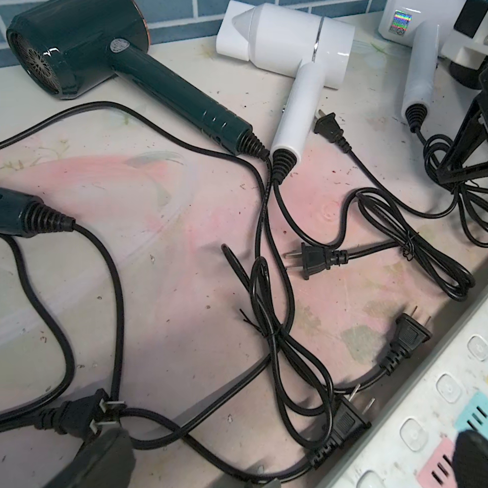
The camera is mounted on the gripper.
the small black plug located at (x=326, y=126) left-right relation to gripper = right
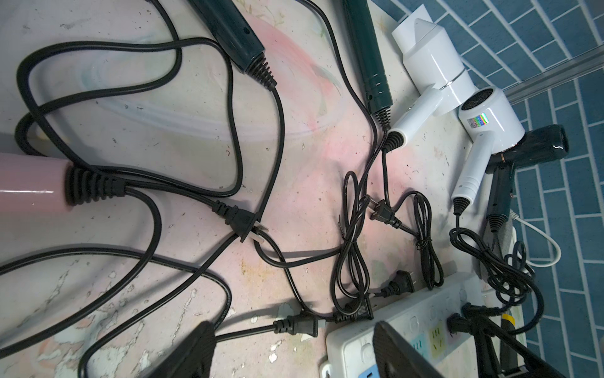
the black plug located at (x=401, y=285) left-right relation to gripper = right
